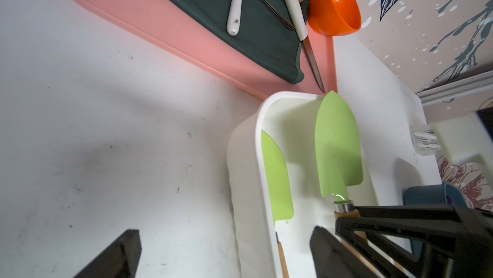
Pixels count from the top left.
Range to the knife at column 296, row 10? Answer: 12.0 inches
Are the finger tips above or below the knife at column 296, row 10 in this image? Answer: below
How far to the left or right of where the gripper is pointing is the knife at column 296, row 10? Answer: right by 4.6 inches
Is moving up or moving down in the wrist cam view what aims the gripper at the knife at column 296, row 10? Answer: up
